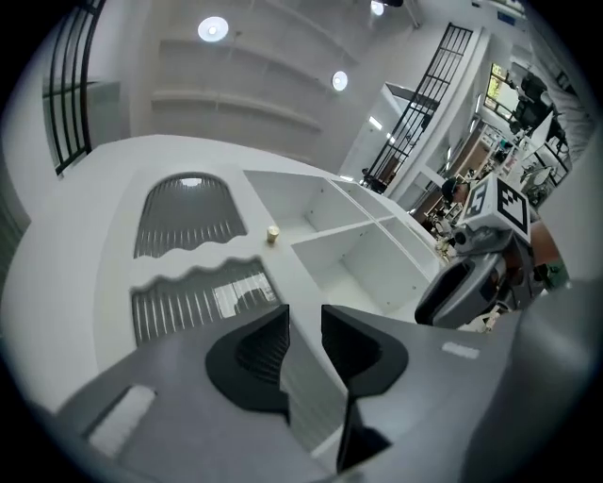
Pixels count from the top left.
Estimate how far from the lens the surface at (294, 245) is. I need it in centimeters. Roughly 27 centimeters.
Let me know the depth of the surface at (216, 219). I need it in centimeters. Roughly 22 centimeters.
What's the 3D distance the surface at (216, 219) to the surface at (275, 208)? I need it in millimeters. Roughly 397 millimeters.
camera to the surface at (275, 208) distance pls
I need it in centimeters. Roughly 60 centimeters.
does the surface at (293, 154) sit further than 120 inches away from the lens Yes.
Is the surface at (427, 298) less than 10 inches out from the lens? Yes.
